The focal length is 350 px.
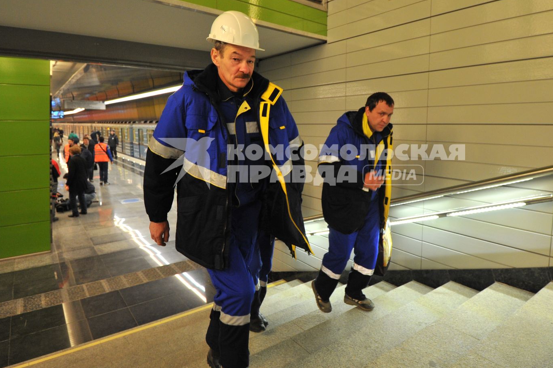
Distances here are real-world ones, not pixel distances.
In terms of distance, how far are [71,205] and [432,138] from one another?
837 centimetres

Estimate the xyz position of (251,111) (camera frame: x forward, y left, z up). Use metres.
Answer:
(1.92, 0.13, 0.40)

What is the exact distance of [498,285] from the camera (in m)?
2.89

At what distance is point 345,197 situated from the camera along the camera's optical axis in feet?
8.90

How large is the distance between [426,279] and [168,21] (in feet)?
12.8

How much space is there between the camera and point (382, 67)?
387 centimetres

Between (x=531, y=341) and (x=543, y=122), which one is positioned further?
(x=543, y=122)

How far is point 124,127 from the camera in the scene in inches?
991

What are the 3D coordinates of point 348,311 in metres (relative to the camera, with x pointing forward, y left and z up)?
(2.88, -0.59, -1.03)

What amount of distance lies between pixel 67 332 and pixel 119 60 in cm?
323

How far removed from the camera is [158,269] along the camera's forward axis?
5.57 metres

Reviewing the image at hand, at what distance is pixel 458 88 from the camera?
310 cm

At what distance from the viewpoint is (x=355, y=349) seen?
2.23m

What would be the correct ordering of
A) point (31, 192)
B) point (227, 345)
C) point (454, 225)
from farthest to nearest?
1. point (31, 192)
2. point (454, 225)
3. point (227, 345)

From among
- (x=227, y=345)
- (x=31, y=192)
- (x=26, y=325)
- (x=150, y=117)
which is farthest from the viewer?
(x=150, y=117)

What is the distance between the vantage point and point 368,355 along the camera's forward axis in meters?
2.16

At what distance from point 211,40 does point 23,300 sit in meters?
4.43

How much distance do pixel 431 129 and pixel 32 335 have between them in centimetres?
447

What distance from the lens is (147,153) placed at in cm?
182

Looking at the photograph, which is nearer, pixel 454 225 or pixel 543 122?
pixel 543 122

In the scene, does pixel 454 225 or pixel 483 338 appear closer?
pixel 483 338

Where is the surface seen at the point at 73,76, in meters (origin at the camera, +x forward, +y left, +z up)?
(12.80, 6.96, 3.76)

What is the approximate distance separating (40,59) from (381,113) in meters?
4.52
